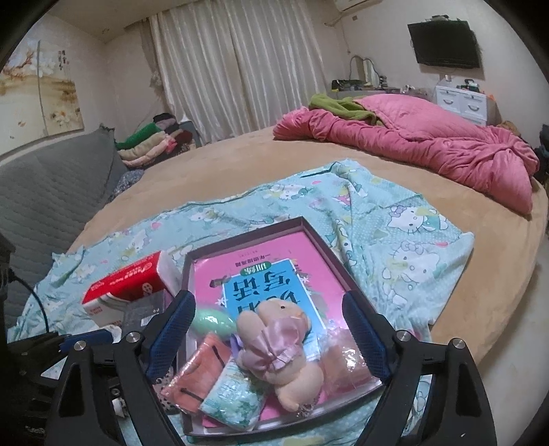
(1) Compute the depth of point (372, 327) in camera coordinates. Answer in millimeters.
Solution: about 78 mm
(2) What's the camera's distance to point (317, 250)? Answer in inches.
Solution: about 13.4 in
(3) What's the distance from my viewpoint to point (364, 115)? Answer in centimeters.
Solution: about 79.7 cm
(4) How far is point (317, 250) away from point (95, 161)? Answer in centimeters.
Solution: about 163.8 cm
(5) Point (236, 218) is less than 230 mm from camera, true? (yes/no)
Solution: no
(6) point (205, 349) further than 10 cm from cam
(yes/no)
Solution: yes
